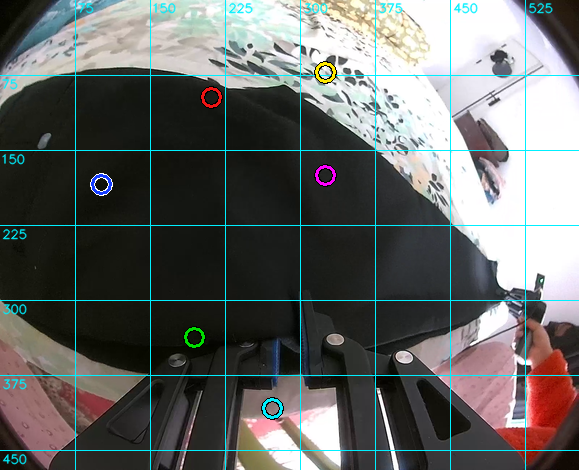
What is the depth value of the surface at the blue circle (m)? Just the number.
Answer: 0.090
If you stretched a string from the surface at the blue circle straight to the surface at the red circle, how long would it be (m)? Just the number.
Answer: 0.100
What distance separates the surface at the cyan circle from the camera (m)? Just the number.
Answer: 0.133
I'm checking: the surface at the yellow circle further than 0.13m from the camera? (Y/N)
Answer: Y
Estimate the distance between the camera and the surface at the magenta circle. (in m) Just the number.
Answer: 0.164
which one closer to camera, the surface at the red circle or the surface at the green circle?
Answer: surface at the green circle
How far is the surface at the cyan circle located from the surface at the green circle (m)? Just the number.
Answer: 0.095
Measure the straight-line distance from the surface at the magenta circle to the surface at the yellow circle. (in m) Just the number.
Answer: 0.315
